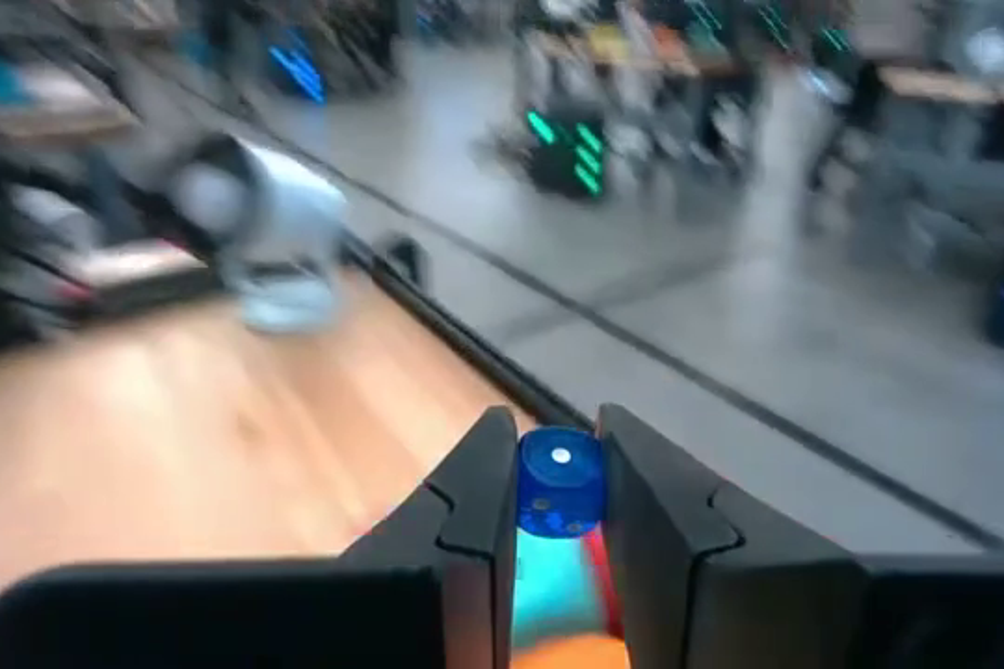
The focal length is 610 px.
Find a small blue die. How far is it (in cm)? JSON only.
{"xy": [558, 485], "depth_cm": 9.1}
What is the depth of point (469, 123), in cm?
486.3
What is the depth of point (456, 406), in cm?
49.1
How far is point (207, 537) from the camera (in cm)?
37.3
